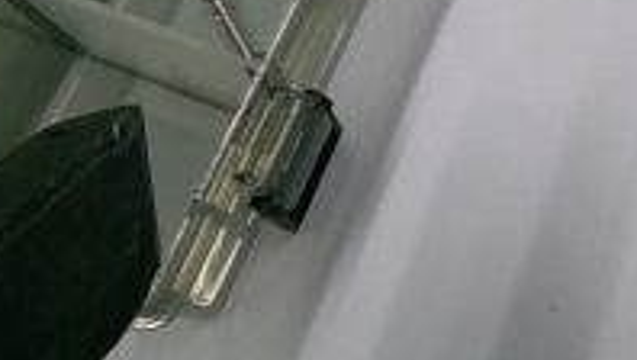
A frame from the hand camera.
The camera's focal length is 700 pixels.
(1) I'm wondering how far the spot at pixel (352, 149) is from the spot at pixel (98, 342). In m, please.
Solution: Roughly 0.095 meters
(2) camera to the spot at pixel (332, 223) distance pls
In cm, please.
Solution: Roughly 16.3 centimeters
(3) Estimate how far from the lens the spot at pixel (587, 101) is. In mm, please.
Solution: Roughly 158 millimeters
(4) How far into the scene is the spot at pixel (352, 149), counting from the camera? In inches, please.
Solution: Roughly 6.6 inches
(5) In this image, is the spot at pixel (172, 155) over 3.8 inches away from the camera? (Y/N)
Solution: Y
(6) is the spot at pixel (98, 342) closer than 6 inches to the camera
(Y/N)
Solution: Y
